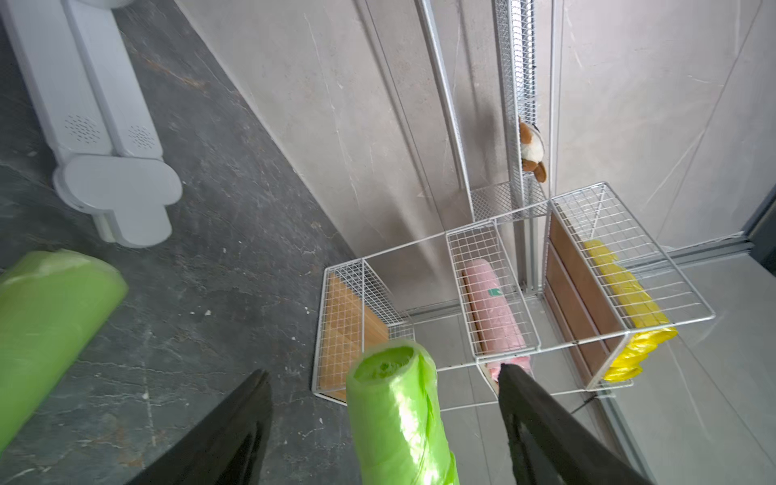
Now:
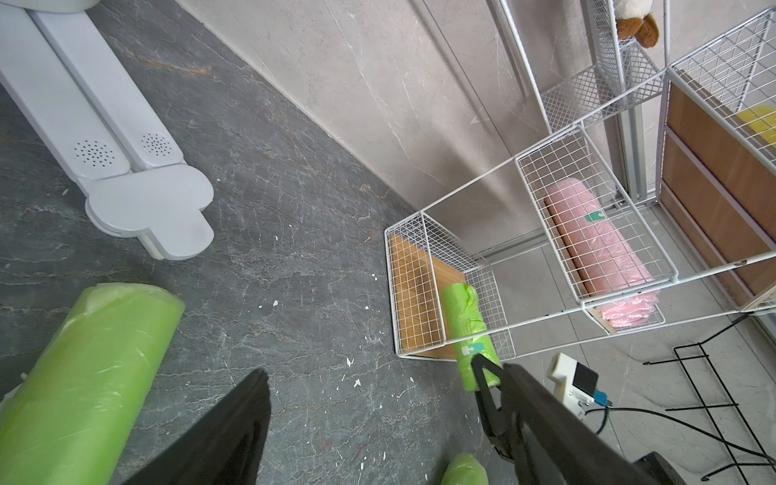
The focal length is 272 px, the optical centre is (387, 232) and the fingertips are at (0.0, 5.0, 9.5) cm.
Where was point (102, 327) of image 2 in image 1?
[49, 291]
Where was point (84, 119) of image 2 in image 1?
[81, 96]
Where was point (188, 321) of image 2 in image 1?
[118, 310]
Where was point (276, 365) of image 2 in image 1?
[193, 376]
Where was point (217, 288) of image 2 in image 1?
[155, 284]
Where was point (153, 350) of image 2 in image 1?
[88, 327]
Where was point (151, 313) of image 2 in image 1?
[99, 289]
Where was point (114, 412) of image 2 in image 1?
[32, 381]
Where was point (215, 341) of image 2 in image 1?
[138, 337]
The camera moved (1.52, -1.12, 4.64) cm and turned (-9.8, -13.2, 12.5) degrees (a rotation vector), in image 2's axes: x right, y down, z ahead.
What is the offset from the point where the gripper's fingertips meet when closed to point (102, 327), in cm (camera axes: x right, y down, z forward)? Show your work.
Match in image 1: (49, 291)
Lens distortion: small
Without the rotation = (49, 291) rotated by (9.8, 13.2, -12.5) degrees = (193, 286)
Parallax in x = 193 - 102 = 91 px
Pixels from centre = 193 - 387 = -194 px
Depth = (focal length × move right - pixels from centre × move ahead) / parallax = (272 × 1.52 - (-194) × 4.64) / 91 = (413.44 - (-900.16)) / 91 = 1313.6 / 91 = 14.4 cm
Right of the camera ≈ -15.1 cm
Down from the camera ≈ 4.8 cm
From the fingertips = (right, down, depth) - fingertips = (-15.1, 4.8, 14.4) - (0.0, 5.0, 9.5) = (-15.1, -0.2, 4.9) cm
Would closing now pinch that exact spot? no
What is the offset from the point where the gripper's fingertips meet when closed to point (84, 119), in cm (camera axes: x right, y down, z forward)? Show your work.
Match in image 1: (81, 96)
Lens distortion: small
Without the rotation = (81, 96) rotated by (9.8, 13.2, -12.5) degrees = (158, 126)
Parallax in x = 158 - 84 = 74 px
Pixels from centre = 158 - 387 = -229 px
Depth = (focal length × move right - pixels from centre × move ahead) / parallax = (272 × 1.52 - (-229) × 4.64) / 74 = (413.44 - (-1062.56)) / 74 = 1476 / 74 = 19.9 cm
Right of the camera ≈ -22.3 cm
Down from the camera ≈ -7.8 cm
From the fingertips = (right, down, depth) - fingertips = (-22.3, -7.8, 19.9) - (0.0, 5.0, 9.5) = (-22.3, -12.8, 10.4) cm
Would closing now pinch that exact spot? no
